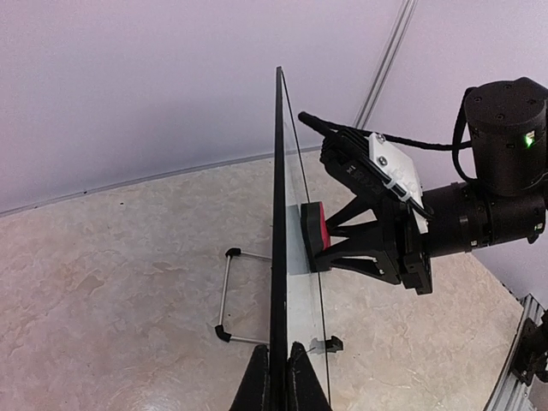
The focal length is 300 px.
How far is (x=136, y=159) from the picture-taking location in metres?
0.546

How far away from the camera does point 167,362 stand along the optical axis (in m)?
0.318

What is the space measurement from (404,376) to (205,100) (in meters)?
0.597

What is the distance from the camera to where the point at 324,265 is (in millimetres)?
275

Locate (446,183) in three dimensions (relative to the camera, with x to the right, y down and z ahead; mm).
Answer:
(477, -62, 748)

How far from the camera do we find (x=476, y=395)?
1.180ft

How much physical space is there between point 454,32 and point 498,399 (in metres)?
0.843

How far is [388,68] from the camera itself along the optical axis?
79.3 centimetres

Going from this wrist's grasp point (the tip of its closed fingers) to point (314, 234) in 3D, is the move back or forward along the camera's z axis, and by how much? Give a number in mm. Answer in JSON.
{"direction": "forward", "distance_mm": 172}

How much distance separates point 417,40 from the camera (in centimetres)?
70.1

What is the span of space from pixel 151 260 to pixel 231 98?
14.17 inches

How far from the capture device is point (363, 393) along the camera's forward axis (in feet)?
1.132

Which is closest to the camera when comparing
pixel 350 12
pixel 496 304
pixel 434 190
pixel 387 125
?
pixel 434 190

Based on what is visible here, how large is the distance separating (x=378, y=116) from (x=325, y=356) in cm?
74.4

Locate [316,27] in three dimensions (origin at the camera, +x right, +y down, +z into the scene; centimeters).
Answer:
(9.2, -39.5, 58.8)

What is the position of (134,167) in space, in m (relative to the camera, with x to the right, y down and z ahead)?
(-0.280, -0.077, 0.554)

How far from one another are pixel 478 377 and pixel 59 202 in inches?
31.73

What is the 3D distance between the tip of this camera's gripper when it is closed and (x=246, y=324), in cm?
31.9

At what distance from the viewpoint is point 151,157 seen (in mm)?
568

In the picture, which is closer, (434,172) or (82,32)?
(82,32)

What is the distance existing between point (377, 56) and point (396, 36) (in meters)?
0.087

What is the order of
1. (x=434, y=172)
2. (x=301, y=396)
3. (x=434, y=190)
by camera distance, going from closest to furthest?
1. (x=301, y=396)
2. (x=434, y=190)
3. (x=434, y=172)

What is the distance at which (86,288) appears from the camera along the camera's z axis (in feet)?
1.159

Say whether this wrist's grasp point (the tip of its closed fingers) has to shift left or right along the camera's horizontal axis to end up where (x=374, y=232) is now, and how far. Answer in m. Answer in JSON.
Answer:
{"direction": "right", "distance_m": 0.076}

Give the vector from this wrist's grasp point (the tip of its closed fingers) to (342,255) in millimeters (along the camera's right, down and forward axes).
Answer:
(56, -9, 158)

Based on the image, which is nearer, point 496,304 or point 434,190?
point 434,190

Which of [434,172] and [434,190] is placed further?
[434,172]
